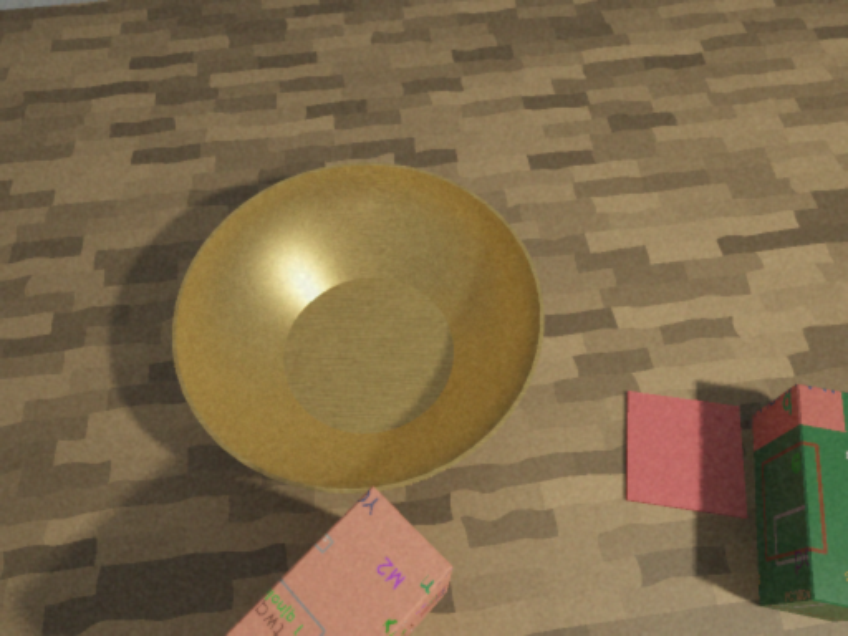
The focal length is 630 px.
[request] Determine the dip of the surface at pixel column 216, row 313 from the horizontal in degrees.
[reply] 55°
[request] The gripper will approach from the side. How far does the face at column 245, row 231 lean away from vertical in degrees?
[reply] 24°
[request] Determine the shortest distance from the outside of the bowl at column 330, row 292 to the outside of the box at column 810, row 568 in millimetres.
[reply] 117 mm
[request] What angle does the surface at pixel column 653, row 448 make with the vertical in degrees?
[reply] 90°
